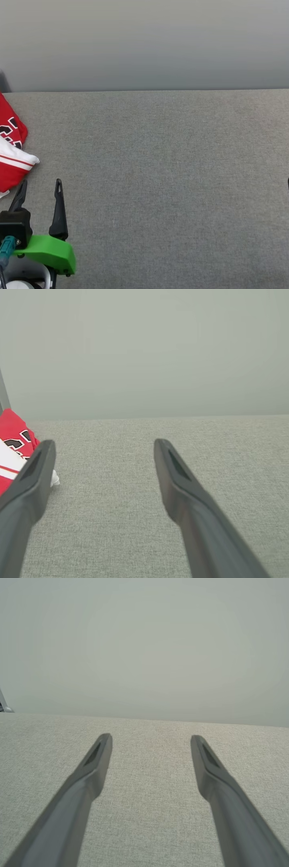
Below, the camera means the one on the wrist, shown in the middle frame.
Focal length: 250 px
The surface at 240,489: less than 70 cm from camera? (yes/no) yes
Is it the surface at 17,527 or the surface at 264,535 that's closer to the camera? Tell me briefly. The surface at 17,527, I think.
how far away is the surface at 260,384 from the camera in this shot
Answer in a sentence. Its depth is about 72.6 cm.
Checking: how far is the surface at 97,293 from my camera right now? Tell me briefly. Around 55.0 cm.
